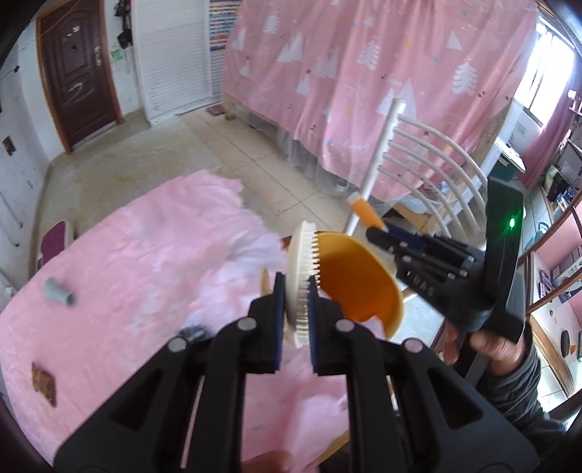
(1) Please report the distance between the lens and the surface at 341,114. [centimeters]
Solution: 106.6
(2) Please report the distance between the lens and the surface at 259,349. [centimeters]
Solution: 6.9
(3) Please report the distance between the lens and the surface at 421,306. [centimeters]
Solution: 105.3
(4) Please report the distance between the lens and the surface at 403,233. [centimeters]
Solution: 21.4
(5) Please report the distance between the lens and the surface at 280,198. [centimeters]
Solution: 135.3
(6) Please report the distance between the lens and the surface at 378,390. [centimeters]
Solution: 4.7
